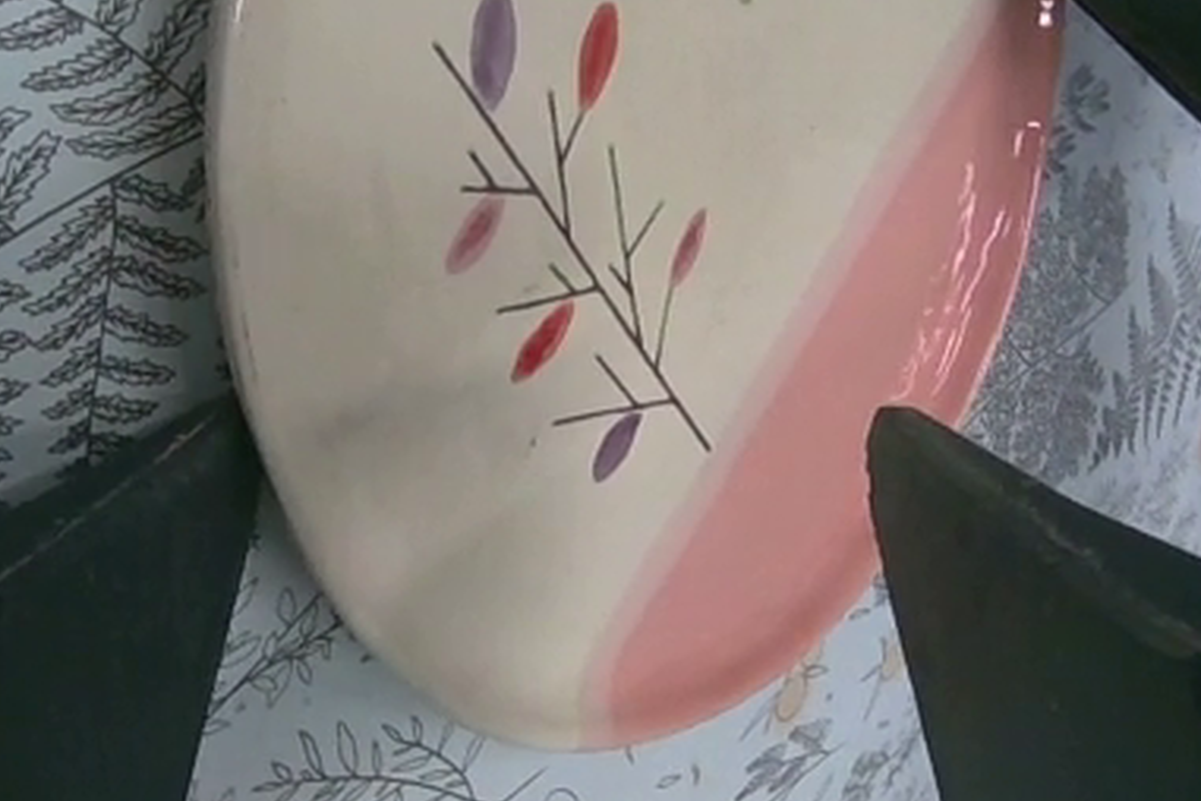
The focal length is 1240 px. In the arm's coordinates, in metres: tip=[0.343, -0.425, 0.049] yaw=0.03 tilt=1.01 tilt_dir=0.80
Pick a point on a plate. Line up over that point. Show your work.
Plate: pixel (632, 86)
Spot straight below the gripper: (416, 389)
Error right in the picture ≈ 0.042 m
Error up in the picture ≈ 0.038 m
Picture right, in the arm's axes = (cos(yaw), sin(yaw)) = (cos(0.03), sin(0.03)) = (1.000, 0.030)
Picture up, in the arm's axes = (-sin(yaw), cos(yaw)) = (-0.030, 1.000)
Move = error right × picture right + error up × picture up = 0.042 × (1.000, 0.030) + 0.038 × (-0.030, 1.000) = (0.041, 0.039) m
New position = tip + move = (0.343, -0.425) + (0.041, 0.039) = (0.384, -0.386) m
Distance to move = √(0.041² + 0.039²) = 0.057 m
Lined up already (within 0.02 m)? 0.057 ≥ 0.02, so no
